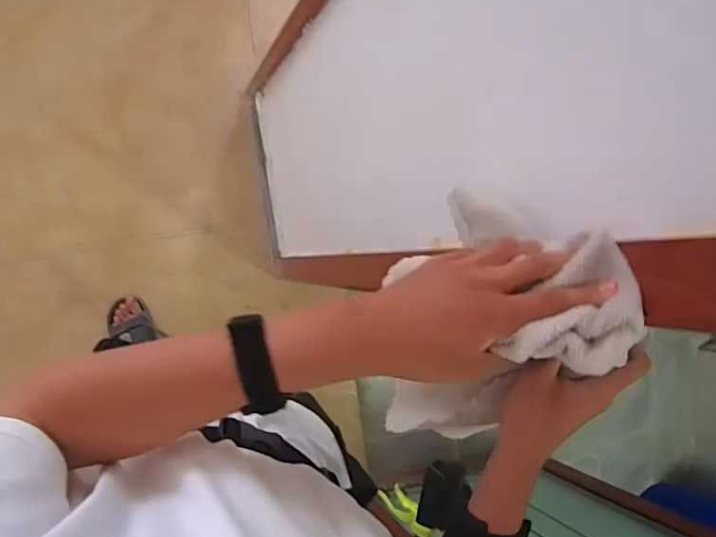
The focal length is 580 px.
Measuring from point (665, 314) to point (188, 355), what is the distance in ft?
1.009

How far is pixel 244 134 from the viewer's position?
139.6 centimetres

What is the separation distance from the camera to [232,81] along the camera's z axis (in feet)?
4.604

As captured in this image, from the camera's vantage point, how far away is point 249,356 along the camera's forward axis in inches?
14.01

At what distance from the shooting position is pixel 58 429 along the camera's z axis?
326 mm

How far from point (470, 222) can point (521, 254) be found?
0.109 meters

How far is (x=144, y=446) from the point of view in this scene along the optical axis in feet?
1.163

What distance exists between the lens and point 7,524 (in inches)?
8.74

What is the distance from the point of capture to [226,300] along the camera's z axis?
1.346 m

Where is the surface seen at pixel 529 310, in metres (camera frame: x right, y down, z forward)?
(0.112, 0.028, 0.370)

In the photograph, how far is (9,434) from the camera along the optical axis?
0.284m

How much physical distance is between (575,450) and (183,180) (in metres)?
1.404

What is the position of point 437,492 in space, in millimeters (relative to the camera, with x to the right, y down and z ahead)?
(69, 190, 466)

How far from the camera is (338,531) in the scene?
1.174 ft

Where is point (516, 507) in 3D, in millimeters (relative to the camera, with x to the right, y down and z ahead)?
(124, 185, 412)

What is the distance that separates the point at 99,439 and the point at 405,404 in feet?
0.913
